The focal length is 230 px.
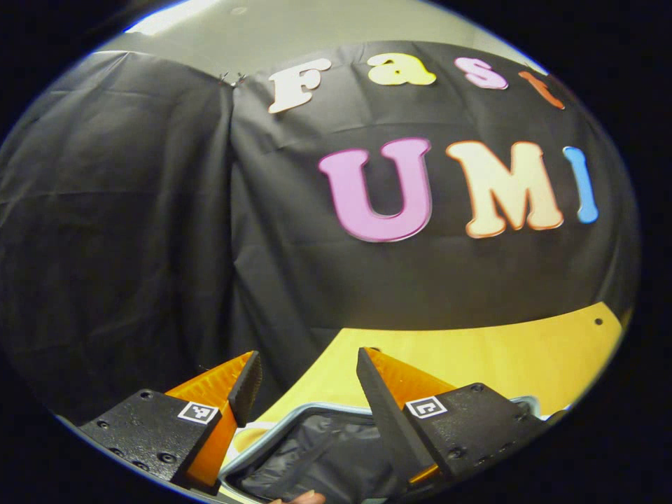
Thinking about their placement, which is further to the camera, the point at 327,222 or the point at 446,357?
the point at 327,222

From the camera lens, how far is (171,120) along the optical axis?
474mm

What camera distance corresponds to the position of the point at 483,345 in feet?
1.56

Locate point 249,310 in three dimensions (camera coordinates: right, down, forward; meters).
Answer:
(-0.338, 0.265, 0.812)

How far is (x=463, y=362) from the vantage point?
1.439 feet

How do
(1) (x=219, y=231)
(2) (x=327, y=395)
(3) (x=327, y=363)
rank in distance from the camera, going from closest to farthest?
1. (2) (x=327, y=395)
2. (3) (x=327, y=363)
3. (1) (x=219, y=231)

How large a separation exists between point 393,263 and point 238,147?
71.7cm

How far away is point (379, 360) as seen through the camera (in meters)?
0.12

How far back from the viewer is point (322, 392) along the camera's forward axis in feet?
1.39

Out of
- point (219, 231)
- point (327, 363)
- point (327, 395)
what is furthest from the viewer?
point (219, 231)

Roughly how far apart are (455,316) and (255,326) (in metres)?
0.75

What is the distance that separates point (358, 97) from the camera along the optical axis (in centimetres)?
53.6

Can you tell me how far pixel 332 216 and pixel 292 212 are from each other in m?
0.13

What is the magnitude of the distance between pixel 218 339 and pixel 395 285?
652 mm

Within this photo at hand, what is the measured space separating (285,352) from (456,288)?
719 mm

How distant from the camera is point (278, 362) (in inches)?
34.28

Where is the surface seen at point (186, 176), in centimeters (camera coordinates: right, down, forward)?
(-47.7, -28.7, 57.3)

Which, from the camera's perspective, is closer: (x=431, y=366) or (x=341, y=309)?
(x=431, y=366)

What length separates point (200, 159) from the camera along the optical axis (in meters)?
0.61

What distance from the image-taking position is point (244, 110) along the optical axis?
0.66m

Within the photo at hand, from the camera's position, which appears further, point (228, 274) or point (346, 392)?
point (228, 274)

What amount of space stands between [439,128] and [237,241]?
2.604 feet

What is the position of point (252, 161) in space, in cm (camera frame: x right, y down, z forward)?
(-28.7, -37.1, 69.8)
